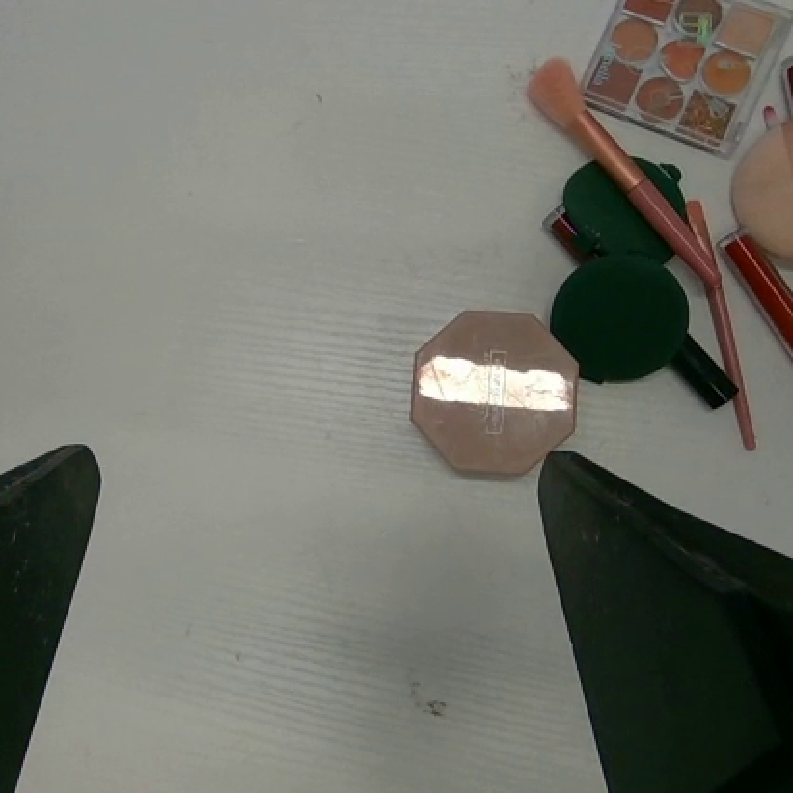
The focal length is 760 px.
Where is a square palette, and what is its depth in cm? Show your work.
Pixel: (689, 49)
Endpoints: (607, 27), (762, 86)
Apparent size = √((762 - 607)² + (86 - 27)²) = 166 px
True size ≈ 6.9 cm
Distance from the camera = focal length × true size / apparent size = 760 × 6.9 / 166 = 31.6 cm
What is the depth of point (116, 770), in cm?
32.0
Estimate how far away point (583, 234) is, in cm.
30.6
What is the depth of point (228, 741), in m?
0.32
